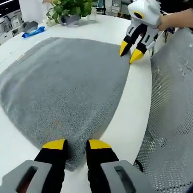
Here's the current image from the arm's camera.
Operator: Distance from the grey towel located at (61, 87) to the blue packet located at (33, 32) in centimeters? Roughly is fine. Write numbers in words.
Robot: Fifty-nine centimetres
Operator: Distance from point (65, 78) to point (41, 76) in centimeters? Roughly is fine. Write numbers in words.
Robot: Six centimetres
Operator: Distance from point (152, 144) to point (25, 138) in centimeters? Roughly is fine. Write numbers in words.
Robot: Twenty centimetres
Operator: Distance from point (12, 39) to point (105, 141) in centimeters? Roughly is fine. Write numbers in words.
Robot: One hundred eight centimetres
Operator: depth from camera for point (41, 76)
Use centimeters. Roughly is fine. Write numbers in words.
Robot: Eighteen centimetres
